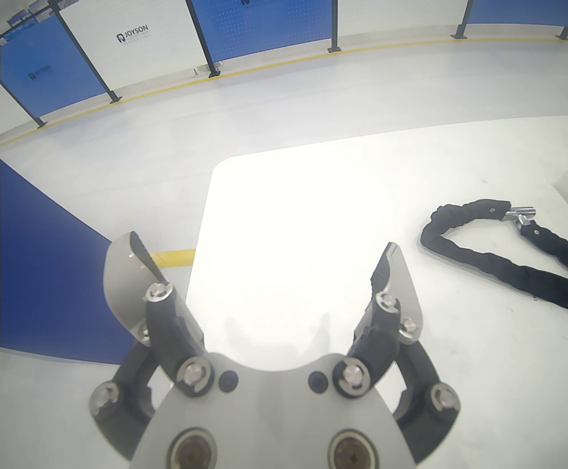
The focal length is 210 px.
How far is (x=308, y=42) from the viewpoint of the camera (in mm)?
2502

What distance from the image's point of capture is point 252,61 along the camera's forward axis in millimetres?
2695

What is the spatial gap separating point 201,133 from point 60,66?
2.517 meters

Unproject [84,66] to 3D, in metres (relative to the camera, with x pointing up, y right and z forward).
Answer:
(2.170, -2.480, 2.475)

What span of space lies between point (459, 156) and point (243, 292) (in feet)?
1.601

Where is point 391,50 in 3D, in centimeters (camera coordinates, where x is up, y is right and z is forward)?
(217.0, 136.6, 235.7)

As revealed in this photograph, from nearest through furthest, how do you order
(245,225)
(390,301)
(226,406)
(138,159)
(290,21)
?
(226,406) → (390,301) → (245,225) → (138,159) → (290,21)

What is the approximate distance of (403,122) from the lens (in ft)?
5.176

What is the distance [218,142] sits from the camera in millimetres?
1780

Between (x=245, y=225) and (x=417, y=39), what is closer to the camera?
(x=245, y=225)

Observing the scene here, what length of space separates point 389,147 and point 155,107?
9.544 feet

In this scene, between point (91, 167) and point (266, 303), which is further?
point (91, 167)

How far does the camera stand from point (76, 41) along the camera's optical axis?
2214 mm

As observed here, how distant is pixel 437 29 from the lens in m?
2.292

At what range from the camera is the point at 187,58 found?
2565 millimetres

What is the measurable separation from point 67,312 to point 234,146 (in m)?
1.480

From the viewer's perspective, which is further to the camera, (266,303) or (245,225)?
(245,225)

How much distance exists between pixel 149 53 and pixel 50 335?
10.768 feet

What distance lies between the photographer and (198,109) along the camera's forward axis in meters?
2.211

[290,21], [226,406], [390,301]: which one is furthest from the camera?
[290,21]

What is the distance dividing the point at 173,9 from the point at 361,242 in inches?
128.74

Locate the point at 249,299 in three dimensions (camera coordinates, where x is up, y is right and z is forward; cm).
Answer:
(-9.7, -4.0, 31.4)

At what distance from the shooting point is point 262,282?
0.326 meters
